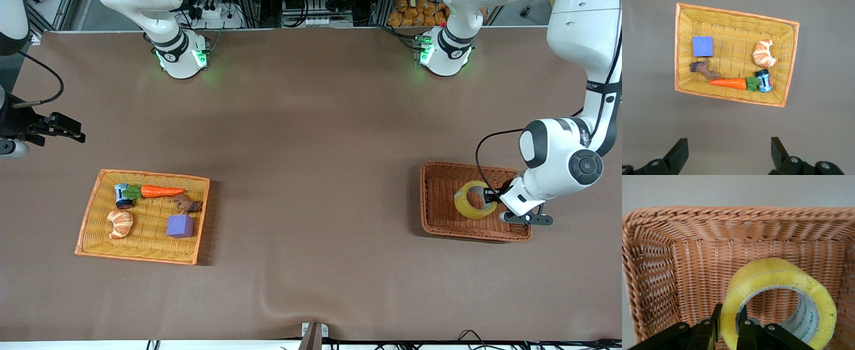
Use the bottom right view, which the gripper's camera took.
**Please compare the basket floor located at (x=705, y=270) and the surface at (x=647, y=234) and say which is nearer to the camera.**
surface at (x=647, y=234)

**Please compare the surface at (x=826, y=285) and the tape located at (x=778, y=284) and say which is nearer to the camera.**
tape located at (x=778, y=284)

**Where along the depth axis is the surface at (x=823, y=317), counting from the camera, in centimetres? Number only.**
13.1

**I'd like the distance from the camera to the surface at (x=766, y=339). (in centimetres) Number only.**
10.7

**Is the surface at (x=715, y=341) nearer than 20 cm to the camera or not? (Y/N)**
Y

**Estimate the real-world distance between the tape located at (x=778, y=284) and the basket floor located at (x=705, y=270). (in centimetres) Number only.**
14.0

